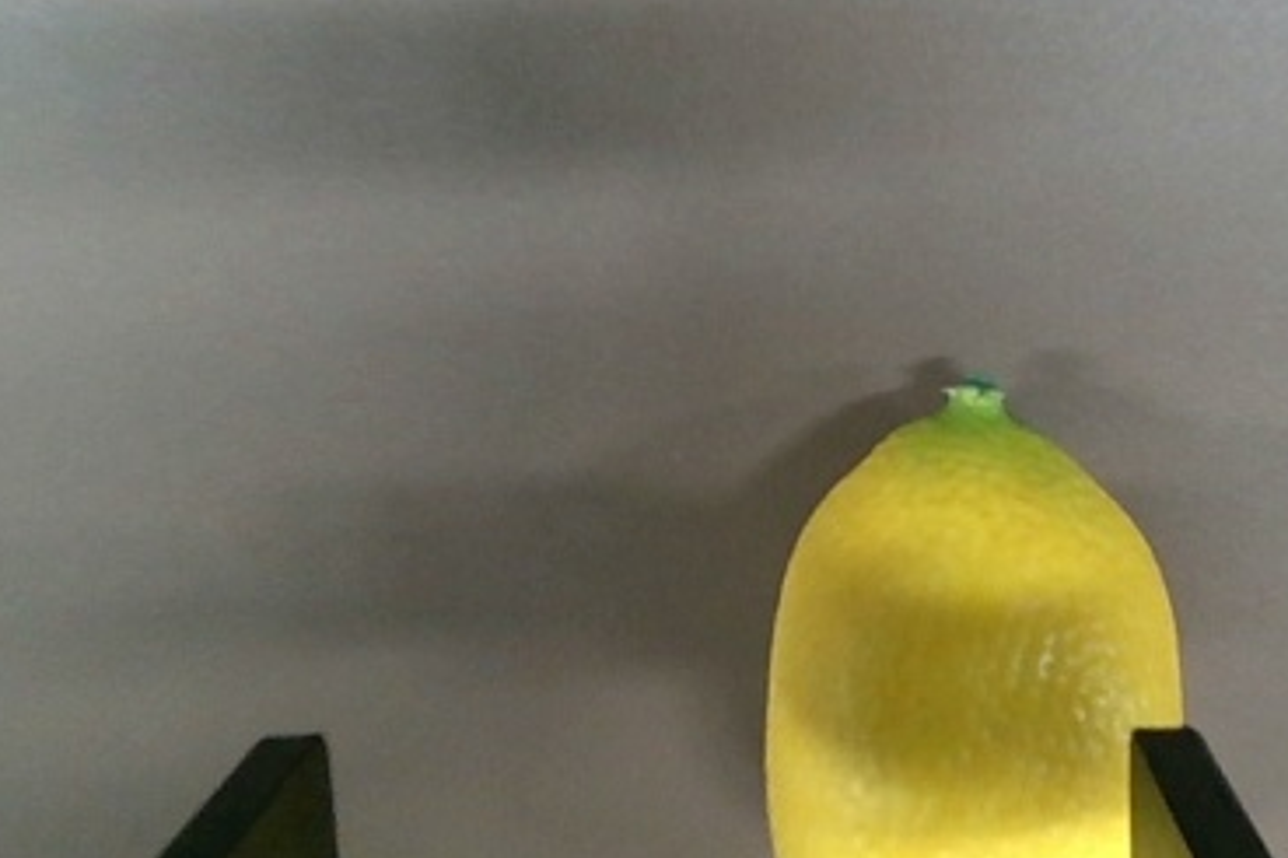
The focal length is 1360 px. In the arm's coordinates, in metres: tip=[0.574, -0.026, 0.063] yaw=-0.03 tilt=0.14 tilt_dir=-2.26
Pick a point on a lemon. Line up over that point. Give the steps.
Lemon: at (974, 649)
Where the gripper would land: (763, 628)
Offset right in the image ≈ 0.029 m
Offset up in the image ≈ 0.006 m
Image right, in the arm's axes = (cos(yaw), sin(yaw)) = (cos(-0.03), sin(-0.03)) = (1.000, -0.030)
Image up, in the arm's axes = (-sin(yaw), cos(yaw)) = (0.030, 1.000)
Move = offset right * image right + offset up * image up = 0.029 * (1.000, -0.030) + 0.006 * (0.030, 1.000) = (0.029, 0.005) m
Goal = tip + move = (0.574, -0.026) + (0.029, 0.005) = (0.603, -0.021) m
Distance to move = sqrt(0.029^2 + 0.005^2) = 0.029 m
Already lined up (within 0.02 m)? 0.029 >= 0.02, so no
